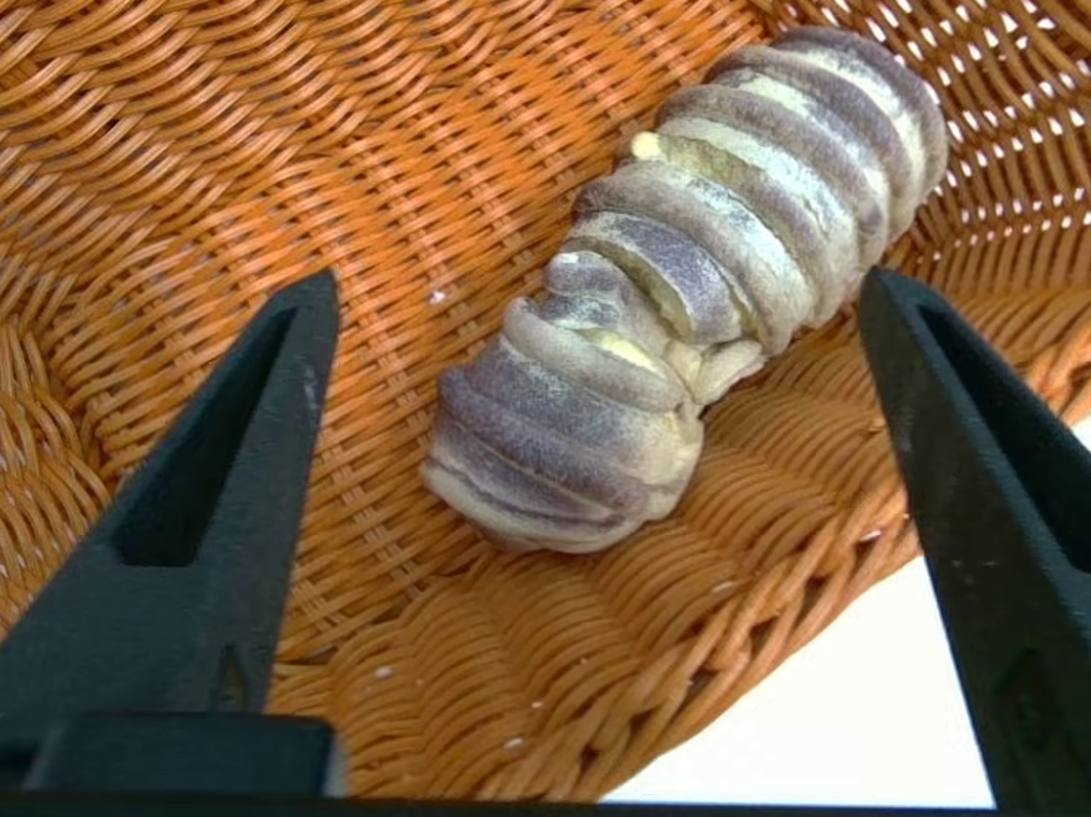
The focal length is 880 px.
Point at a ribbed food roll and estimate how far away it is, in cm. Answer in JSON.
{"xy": [750, 209], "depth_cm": 20.2}
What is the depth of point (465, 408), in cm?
19.7
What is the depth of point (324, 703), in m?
0.208
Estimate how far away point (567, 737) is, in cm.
15.0
